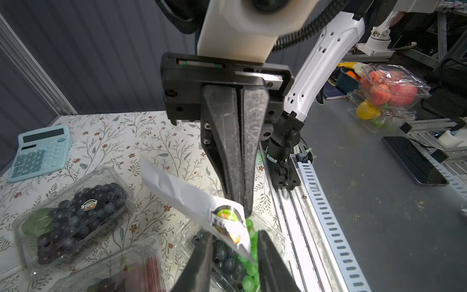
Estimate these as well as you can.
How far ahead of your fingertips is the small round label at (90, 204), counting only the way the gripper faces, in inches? 6.7
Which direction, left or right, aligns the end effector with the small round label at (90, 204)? left
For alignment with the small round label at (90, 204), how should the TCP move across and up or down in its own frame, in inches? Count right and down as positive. (-10.8, 5.8)
